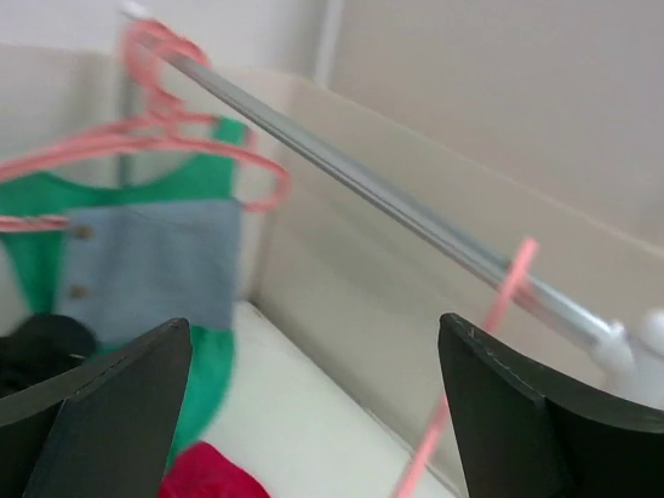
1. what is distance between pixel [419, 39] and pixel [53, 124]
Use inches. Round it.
24
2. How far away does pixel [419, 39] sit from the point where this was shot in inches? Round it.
33
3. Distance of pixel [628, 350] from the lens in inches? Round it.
8
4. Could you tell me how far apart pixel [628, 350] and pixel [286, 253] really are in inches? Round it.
37
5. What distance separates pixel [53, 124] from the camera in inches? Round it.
27
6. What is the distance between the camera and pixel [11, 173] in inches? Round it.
18
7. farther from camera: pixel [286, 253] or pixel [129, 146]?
pixel [286, 253]
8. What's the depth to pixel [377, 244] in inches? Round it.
36
